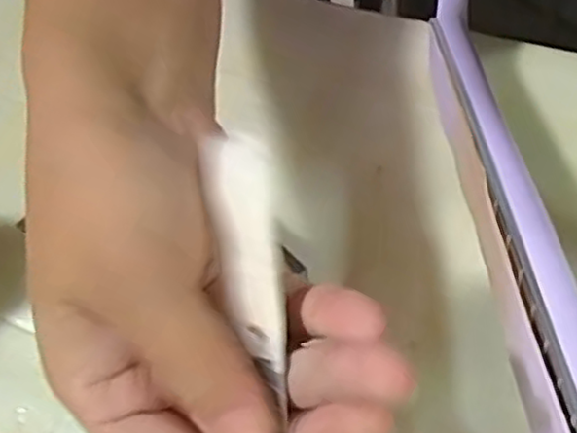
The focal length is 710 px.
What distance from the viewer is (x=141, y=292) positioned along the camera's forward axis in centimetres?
17.3

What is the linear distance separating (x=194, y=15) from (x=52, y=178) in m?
0.086

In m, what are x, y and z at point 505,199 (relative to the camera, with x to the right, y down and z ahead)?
(0.073, -0.006, 0.229)

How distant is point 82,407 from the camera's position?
182mm

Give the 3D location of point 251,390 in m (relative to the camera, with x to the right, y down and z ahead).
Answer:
(-0.008, 0.043, 0.173)

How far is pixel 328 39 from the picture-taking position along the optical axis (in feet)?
1.196

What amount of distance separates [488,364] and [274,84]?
0.164 m

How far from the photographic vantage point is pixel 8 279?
31.6 cm

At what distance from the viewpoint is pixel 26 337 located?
299 mm

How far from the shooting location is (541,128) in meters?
0.327

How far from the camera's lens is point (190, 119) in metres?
0.209

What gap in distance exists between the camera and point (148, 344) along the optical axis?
0.174 metres

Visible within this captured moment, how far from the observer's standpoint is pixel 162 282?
174 mm

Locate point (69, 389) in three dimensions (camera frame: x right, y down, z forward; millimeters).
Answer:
(-54, 43, 183)

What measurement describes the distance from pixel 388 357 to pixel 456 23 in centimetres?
19.7
